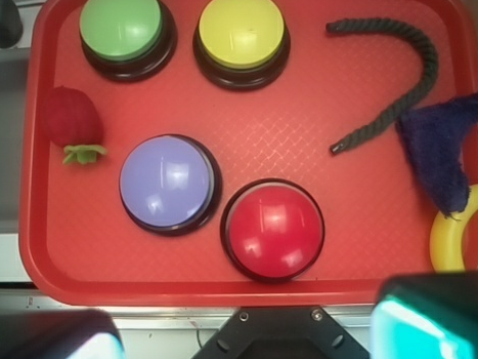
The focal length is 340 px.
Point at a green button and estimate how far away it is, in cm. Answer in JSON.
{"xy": [120, 17], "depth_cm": 27.3}
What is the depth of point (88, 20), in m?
0.274
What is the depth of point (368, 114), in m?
0.305
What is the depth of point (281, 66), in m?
0.296
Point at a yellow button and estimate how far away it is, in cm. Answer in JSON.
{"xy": [241, 24], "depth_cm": 27.3}
